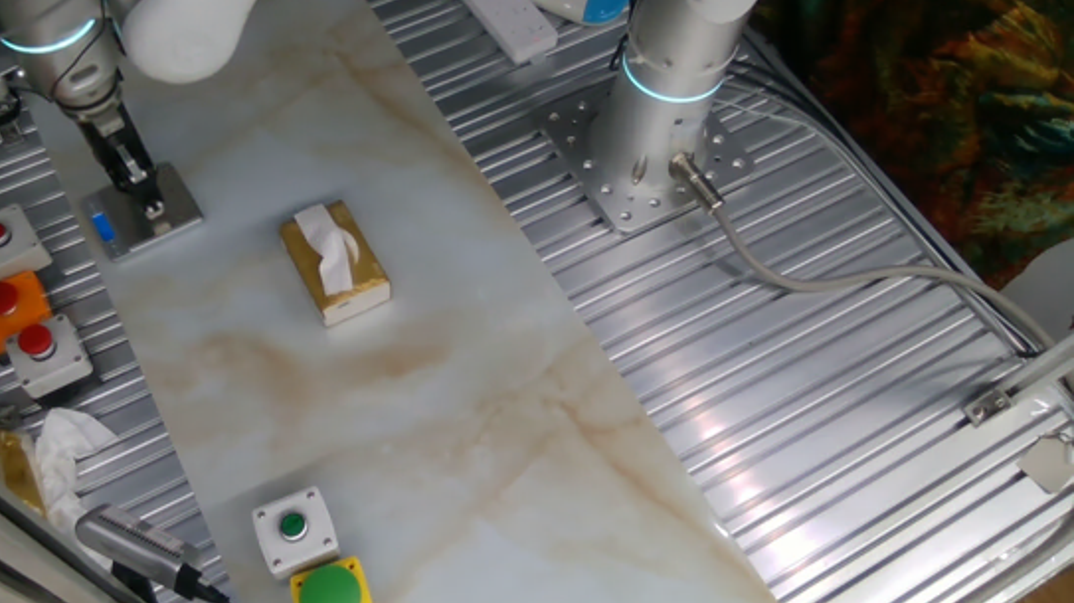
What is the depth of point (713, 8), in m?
0.952
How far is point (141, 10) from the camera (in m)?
0.741
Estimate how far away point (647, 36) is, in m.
1.026
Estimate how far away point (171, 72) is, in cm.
78.8
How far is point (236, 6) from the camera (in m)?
0.760
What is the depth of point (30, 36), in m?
0.832
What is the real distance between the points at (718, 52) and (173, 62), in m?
0.597
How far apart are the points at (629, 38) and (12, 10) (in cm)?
65.5
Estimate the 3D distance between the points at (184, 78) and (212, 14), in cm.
7.2
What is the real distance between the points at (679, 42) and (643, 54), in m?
0.053
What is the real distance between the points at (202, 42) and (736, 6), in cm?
55.4
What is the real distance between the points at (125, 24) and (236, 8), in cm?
9.1
